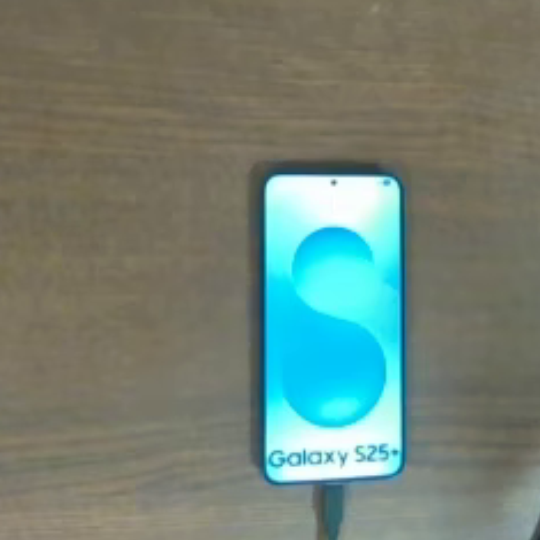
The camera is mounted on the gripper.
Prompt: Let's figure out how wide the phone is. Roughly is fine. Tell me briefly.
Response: I'd estimate 7 centimeters.

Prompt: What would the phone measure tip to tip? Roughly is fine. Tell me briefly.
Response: I'd say 16 centimeters.

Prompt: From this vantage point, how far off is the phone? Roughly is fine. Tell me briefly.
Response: The phone sits about 39 centimeters away.

